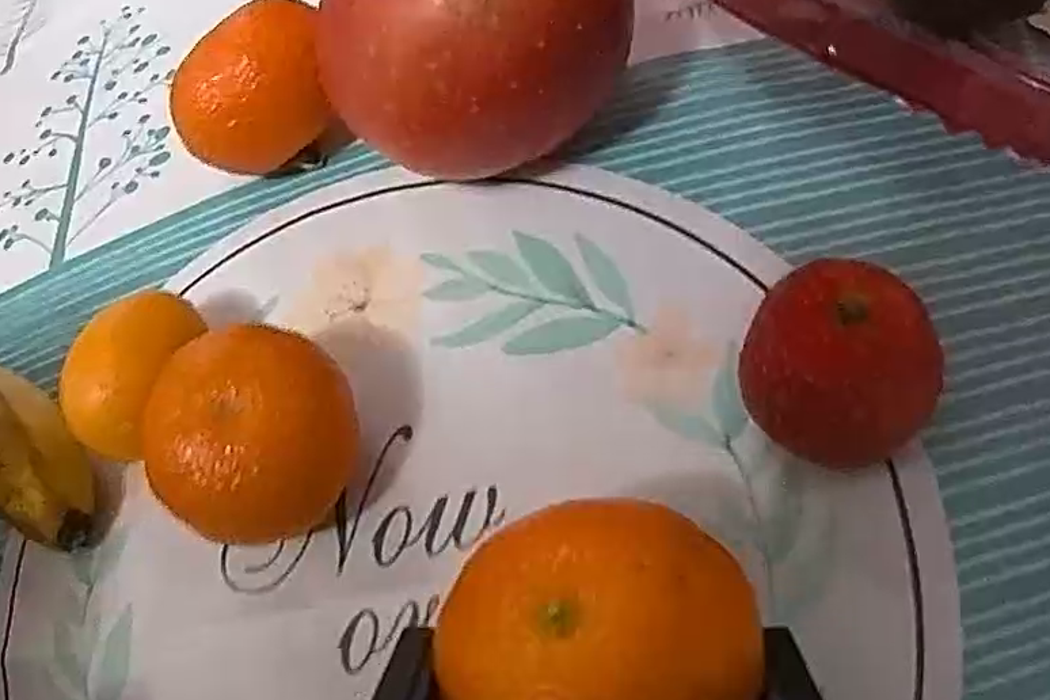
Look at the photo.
- If the photo is revealed on screen with an upward wipe, which of the large orange seen at (598,657) or the small red fruit seen at (841,381) shows up first?
- The large orange.
- If you cut the photo vertically between the small red fruit seen at (841,381) and the apple seen at (474,29), would the apple seen at (474,29) be on the left-hand piece?
- Yes.
- If paper is unrolled rightward across the image from beyond both, which of the small red fruit seen at (841,381) or the large orange seen at (598,657) vanishes under it second?
- The small red fruit.
- A curtain is raised over the photo from its bottom edge. Which of the large orange seen at (598,657) or the apple seen at (474,29) gets covered first?
- The large orange.
